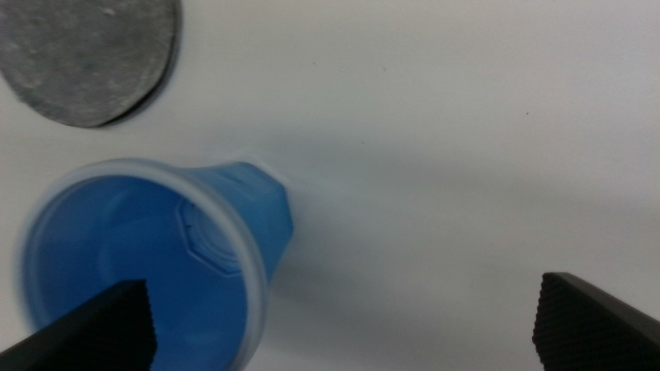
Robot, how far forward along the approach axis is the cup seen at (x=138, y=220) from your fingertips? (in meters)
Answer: about 0.059 meters
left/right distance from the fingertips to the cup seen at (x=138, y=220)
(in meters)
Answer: left by 0.078 meters
